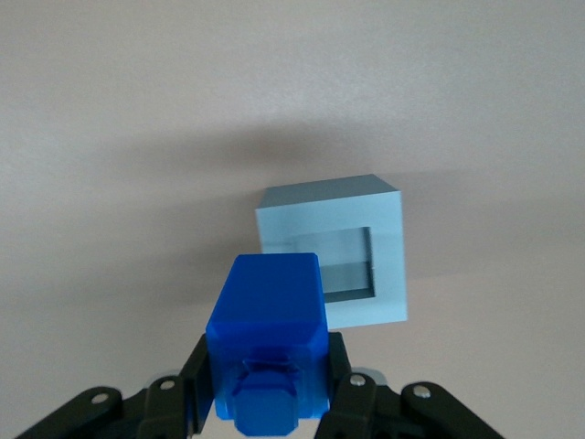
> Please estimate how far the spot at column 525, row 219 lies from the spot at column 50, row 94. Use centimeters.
40.4
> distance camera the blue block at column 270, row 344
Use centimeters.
12.7
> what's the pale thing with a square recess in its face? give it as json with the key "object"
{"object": "light blue block"}
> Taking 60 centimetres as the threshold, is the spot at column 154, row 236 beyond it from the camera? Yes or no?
no
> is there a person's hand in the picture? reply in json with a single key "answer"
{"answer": "no"}
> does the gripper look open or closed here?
it looks closed around something between its black fingers.
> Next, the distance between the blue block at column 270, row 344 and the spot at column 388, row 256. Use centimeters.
12.4
